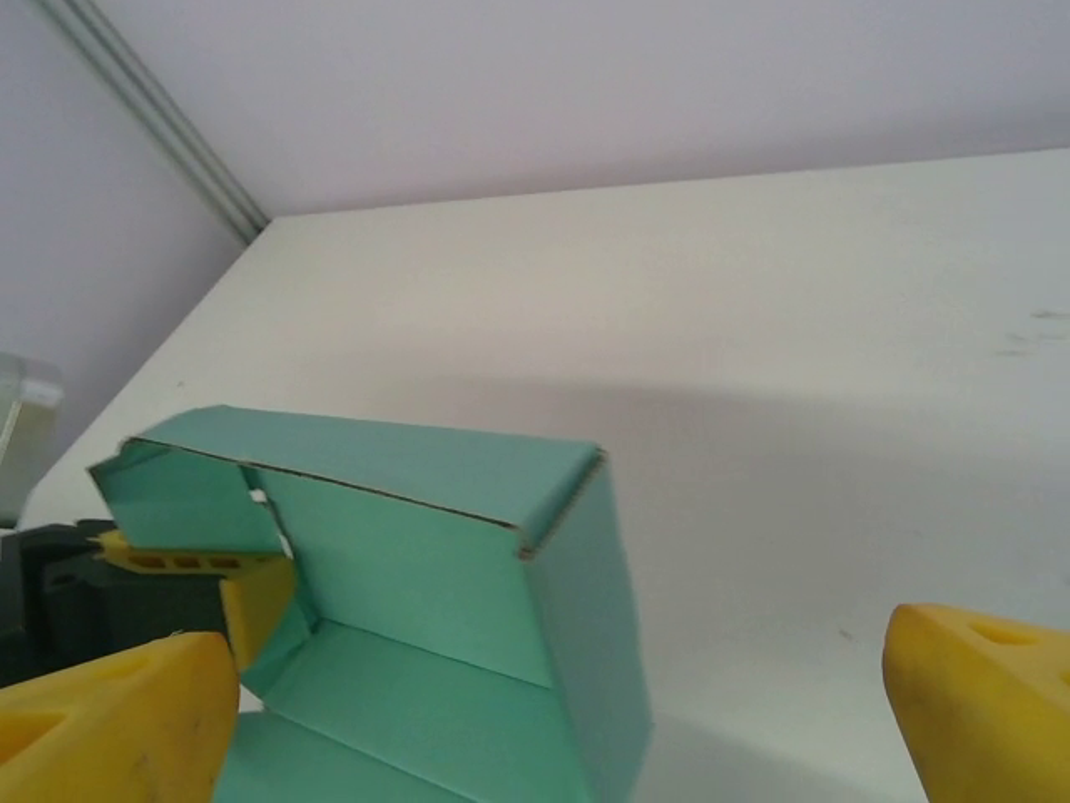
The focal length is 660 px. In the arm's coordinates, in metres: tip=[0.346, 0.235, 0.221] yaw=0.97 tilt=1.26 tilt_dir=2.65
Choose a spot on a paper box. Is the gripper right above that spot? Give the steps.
Paper box: at (422, 539)
Going straight down, the gripper lands: below the image
Gap right in the image ≈ -0.058 m
Gap up in the image ≈ 0.065 m
Image right, in the arm's axes = (cos(yaw), sin(yaw)) = (cos(0.97), sin(0.97)) = (0.565, 0.825)
Image up, in the arm's axes = (-sin(yaw), cos(yaw)) = (-0.825, 0.565)
Move = gap right × image right + gap up × image up = -0.058 × (0.565, 0.825) + 0.065 × (-0.825, 0.565) = (-0.086, -0.011) m
New position = tip + move = (0.346, 0.235) + (-0.086, -0.011) = (0.260, 0.224) m
Distance to move = √((-0.086)² + (-0.011)²) = 0.087 m
Lined up (within 0.02 m)? 0.087 ≥ 0.02, so no
